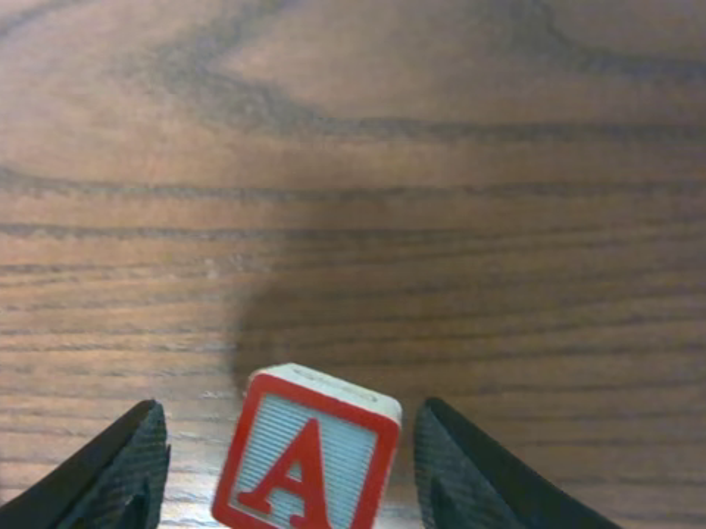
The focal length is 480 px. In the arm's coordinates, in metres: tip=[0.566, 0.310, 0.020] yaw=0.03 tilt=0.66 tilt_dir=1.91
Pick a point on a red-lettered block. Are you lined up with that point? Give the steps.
Red-lettered block: pixel (311, 454)
Spot straight below the gripper: (284, 437)
Error right in the picture: about 0.006 m
Error up in the picture: about -0.002 m
Picture right, in the arm's axes = (cos(yaw), sin(yaw)) = (cos(0.03), sin(0.03)) = (1.000, 0.030)
Picture up, in the arm's axes = (-sin(yaw), cos(yaw)) = (-0.030, 1.000)
Move = error right * picture right + error up * picture up = 0.006 * (1.000, 0.030) + (-0.002) * (-0.030, 1.000) = (0.006, -0.002) m
New position = tip + move = (0.566, 0.310) + (0.006, -0.002) = (0.572, 0.308) m
Distance to move = sqrt(0.006^2 + (-0.002)^2) = 0.006 m
Lined up (within 0.02 m)? 0.006 < 0.02, so yes
